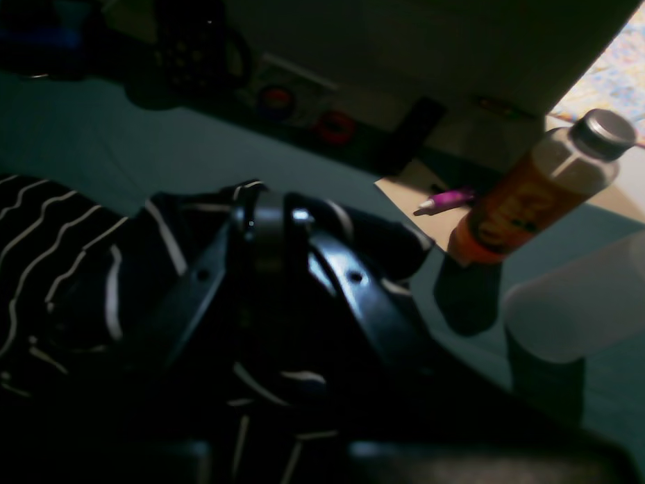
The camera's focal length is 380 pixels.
Input: Looking at a transparency of this image from its reverse side, is the translucent cup to the left or right?
(1) right (2) left
Output: 2
Input: Where would the translucent cup land, top or bottom, once the image is given a quarter-turn clockwise?
(1) top (2) bottom
Output: 2
Input: If the image were mirrored left to right before planning, on which side, left or right, would the orange bottle located at (566, 169) appear?
(1) right (2) left
Output: 2
